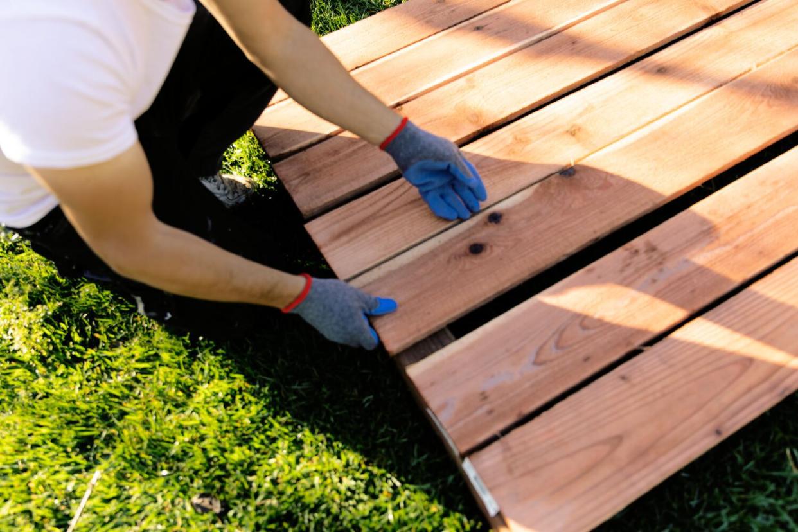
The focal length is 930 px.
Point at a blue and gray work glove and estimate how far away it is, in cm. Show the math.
Location: (340, 311)
Edge pixels: (297, 297), (376, 331)
Span in pixels = √((376 − 297)² + (331 − 297)²) = 86 px
True span ≈ 12.5 cm
Depth = focal length × true span / span in pixels = 930 × 12.5 / 86 = 135.2 cm
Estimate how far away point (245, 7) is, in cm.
130.3
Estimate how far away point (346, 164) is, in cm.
158.8
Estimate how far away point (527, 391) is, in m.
1.30
